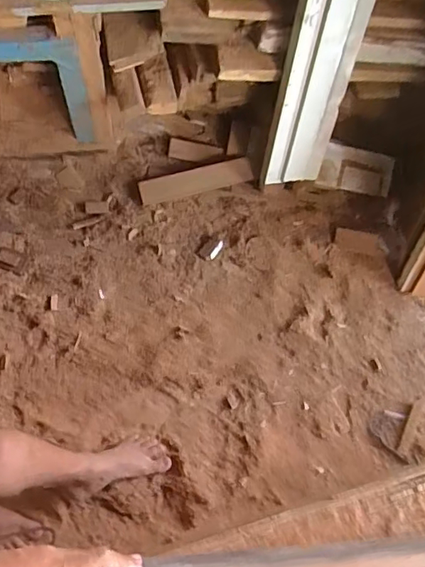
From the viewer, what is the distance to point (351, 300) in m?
1.422

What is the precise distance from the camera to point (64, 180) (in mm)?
1449

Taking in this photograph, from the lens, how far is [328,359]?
135.5 centimetres

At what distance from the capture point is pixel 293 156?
54.41 inches

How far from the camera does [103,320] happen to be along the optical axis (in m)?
1.318

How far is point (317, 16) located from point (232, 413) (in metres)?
0.910

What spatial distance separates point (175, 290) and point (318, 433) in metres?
0.502

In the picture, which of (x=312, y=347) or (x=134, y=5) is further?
(x=312, y=347)

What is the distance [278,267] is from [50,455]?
30.21 inches

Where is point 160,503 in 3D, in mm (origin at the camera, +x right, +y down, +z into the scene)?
(-119, 496, 1168)

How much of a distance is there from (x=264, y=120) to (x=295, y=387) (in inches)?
27.33

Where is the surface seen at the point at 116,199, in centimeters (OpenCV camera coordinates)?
(-27.4, -23.9, 144.3)

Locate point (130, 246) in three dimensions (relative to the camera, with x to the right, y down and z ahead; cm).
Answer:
(-22.7, -10.3, 140.4)

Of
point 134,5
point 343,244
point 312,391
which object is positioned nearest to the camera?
point 134,5

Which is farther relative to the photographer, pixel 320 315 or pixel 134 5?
pixel 320 315

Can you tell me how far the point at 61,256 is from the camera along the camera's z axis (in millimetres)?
1361

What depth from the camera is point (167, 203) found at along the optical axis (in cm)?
146.1

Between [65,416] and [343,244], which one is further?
[343,244]

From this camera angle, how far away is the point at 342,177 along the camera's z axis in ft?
5.051

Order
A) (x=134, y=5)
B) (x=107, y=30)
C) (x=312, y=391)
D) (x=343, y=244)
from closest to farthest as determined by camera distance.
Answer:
(x=134, y=5)
(x=107, y=30)
(x=312, y=391)
(x=343, y=244)

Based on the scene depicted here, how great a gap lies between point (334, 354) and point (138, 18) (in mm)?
936

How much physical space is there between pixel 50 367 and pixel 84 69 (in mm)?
738

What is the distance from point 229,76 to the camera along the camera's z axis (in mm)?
1229
